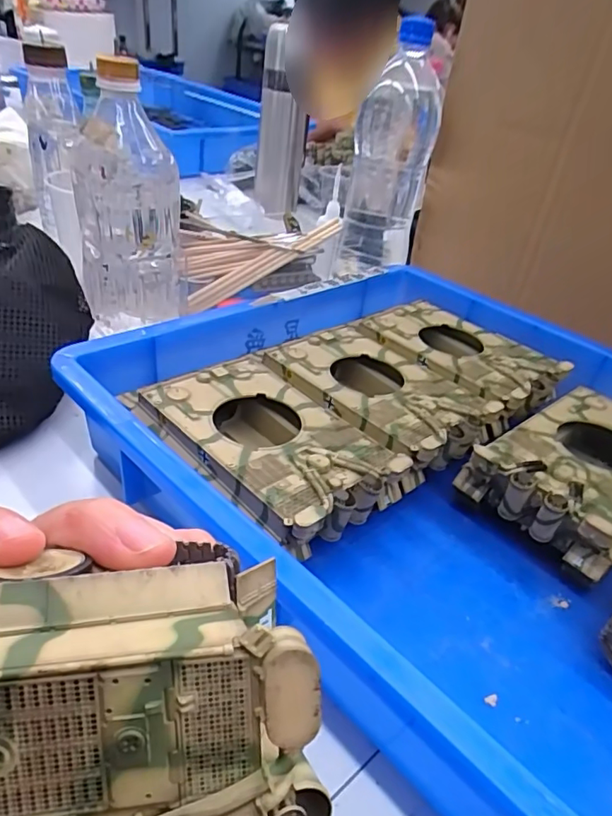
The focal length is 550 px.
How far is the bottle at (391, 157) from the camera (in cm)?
54.8
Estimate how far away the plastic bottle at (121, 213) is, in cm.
45.9
